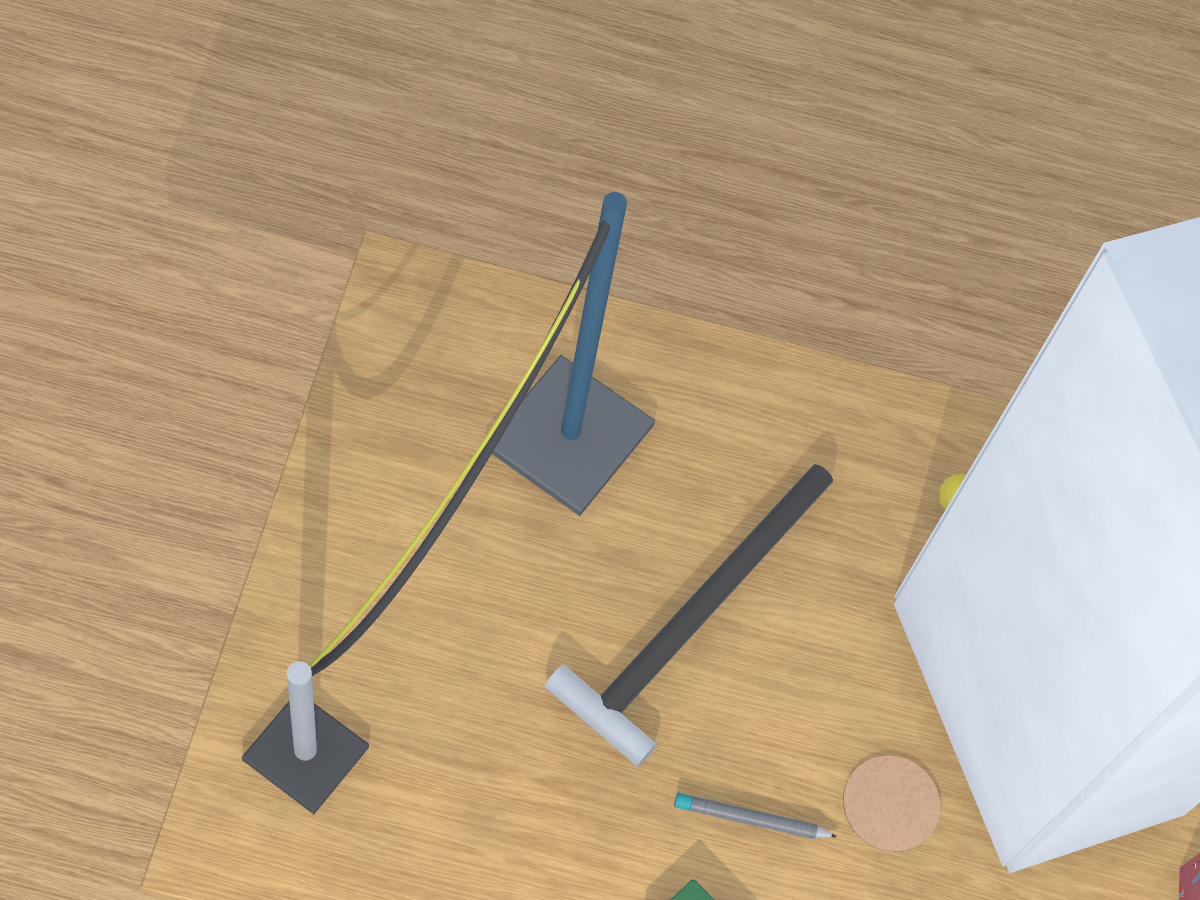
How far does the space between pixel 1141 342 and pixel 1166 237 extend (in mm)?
81

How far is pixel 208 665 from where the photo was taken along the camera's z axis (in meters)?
2.91

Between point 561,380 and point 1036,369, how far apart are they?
1.998ft

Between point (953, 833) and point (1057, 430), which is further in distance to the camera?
point (953, 833)

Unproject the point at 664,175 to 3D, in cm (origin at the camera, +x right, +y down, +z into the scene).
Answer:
(9.4, -39.9, 328.1)

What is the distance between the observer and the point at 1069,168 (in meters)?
3.35

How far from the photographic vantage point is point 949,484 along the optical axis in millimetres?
2121

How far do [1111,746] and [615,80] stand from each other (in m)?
1.84

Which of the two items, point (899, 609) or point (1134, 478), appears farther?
point (899, 609)

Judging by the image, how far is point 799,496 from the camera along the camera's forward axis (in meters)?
2.11

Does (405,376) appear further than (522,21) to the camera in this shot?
No

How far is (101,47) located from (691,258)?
0.91 metres

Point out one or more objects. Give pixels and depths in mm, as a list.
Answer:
- coaster (891, 803): 2017 mm
- marker (750, 817): 1991 mm

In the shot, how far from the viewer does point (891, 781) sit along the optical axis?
2.03 meters

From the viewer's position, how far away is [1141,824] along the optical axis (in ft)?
6.58

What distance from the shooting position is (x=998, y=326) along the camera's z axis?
3.23 meters

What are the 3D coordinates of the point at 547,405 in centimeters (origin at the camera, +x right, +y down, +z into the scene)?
(-5.0, -4.2, 213.8)

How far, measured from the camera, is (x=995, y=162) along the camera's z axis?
10.972 ft
